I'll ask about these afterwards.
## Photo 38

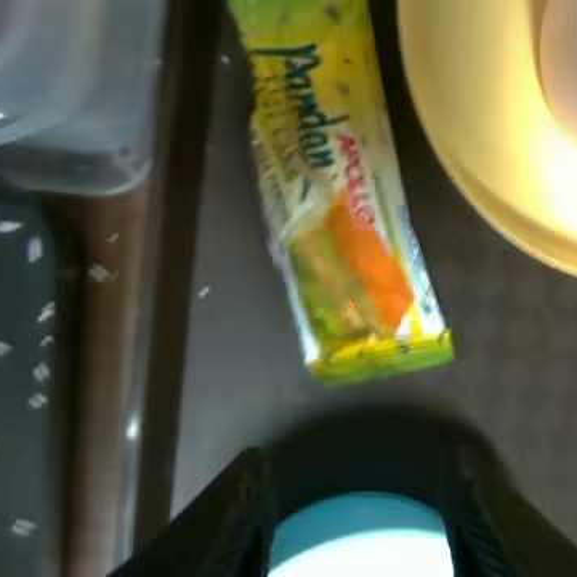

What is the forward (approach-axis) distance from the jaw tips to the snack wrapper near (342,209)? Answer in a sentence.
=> The approach-axis offset between the TCP and the snack wrapper near (342,209) is 10.2 centimeters.
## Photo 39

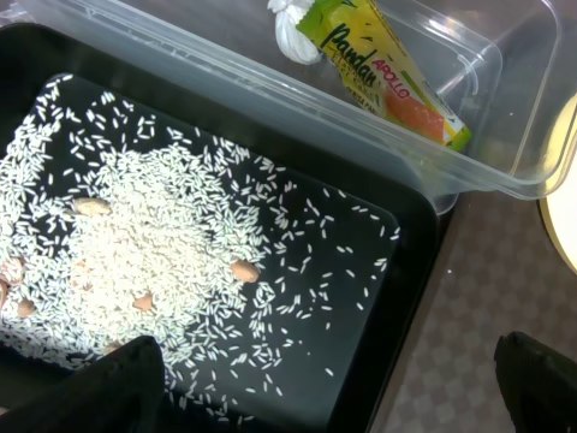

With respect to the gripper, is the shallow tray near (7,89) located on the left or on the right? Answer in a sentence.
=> To line up with the shallow tray near (7,89), the gripper must shift left.
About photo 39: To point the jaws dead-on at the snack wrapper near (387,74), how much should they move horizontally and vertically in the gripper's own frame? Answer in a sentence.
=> For the TCP to aim directly at the snack wrapper near (387,74), the required in-plane correction is 4.0 centimeters right and 4.4 centimeters up.
